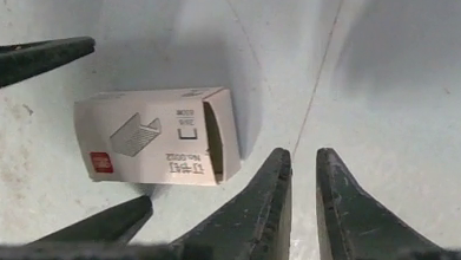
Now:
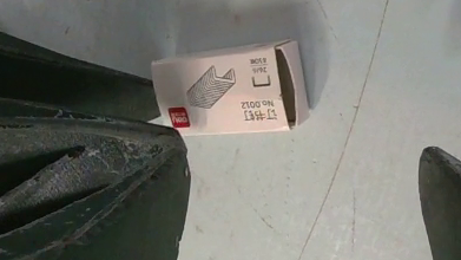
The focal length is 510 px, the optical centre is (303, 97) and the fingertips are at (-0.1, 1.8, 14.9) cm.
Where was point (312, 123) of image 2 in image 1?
[243, 174]
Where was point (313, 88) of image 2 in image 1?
[245, 138]
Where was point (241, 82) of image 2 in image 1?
[166, 132]
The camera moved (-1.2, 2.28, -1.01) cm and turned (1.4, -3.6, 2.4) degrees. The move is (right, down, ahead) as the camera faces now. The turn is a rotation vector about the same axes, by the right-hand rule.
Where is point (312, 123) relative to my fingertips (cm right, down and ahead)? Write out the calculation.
Same point in image 1: (243, 174)
Lens distortion: small
With the camera's turn undone = (243, 174) rotated by (-1.4, 3.6, -2.4) degrees = (279, 188)
Disparity in y = 188 - 123 = 65 px
Pixels from centre = 188 - 97 = 91 px
Depth = (focal length * move down - pixels from centre * move ahead) / disparity = (510 * 2.28 - 91 * (-1.01)) / 65 = (1162.8 - (-91.91)) / 65 = 1254.71 / 65 = 19.3 cm
Right of the camera = (x - centre x) * depth / focal length = (312 - 303) * 19.3 / 510 = 0.3 cm
Down from the camera = (y - centre y) * depth / focal length = (123 - 97) * 19.3 / 510 = 1.0 cm
Offset = (right, down, depth) - fingertips = (0.3, 1.0, 19.3) - (-0.1, 1.8, 14.9) = (0.4, -0.8, 4.4) cm
If I closed now, would that point be between the fingertips? no
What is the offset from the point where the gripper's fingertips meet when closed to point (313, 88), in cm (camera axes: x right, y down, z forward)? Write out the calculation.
Same point in image 1: (245, 138)
Lens distortion: small
With the camera's turn undone = (245, 138) rotated by (-1.4, 3.6, -2.4) degrees = (279, 152)
Disparity in y = 152 - 88 = 64 px
Pixels from centre = 152 - 97 = 55 px
Depth = (focal length * move down - pixels from centre * move ahead) / disparity = (510 * 2.28 - 55 * (-1.01)) / 64 = (1162.8 - (-55.55)) / 64 = 1218.35 / 64 = 19.0 cm
Right of the camera = (x - centre x) * depth / focal length = (313 - 303) * 19.0 / 510 = 0.4 cm
Down from the camera = (y - centre y) * depth / focal length = (88 - 97) * 19.0 / 510 = -0.3 cm
Offset = (right, down, depth) - fingertips = (0.4, -0.3, 19.0) - (-0.1, 1.8, 14.9) = (0.5, -2.1, 4.1) cm
If I closed now, would that point be between the fingertips? no
